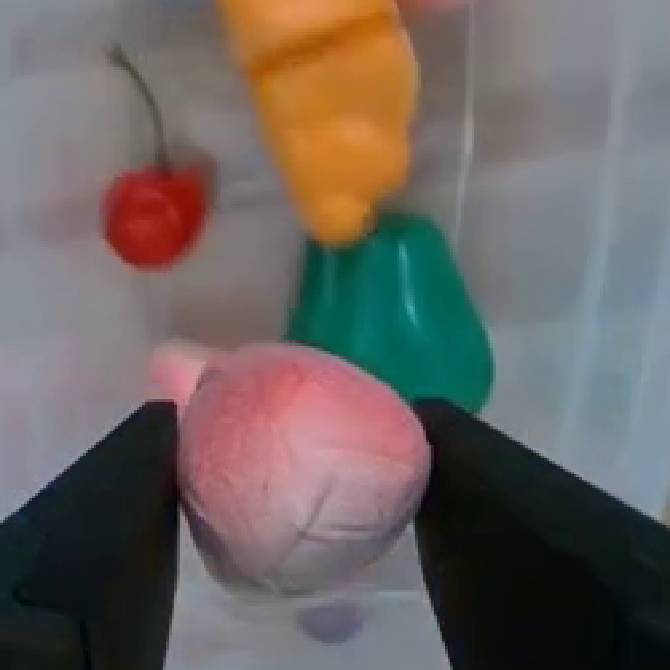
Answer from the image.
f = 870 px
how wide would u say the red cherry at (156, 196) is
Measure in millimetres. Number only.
24
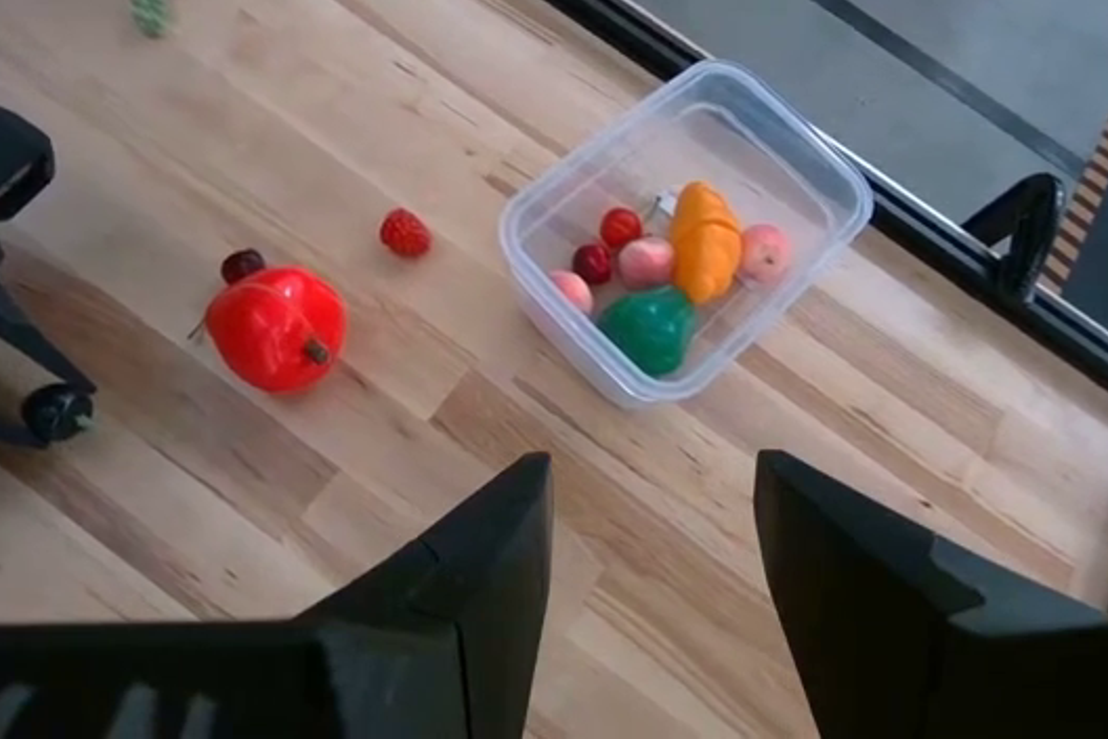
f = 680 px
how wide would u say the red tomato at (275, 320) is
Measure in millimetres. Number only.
58
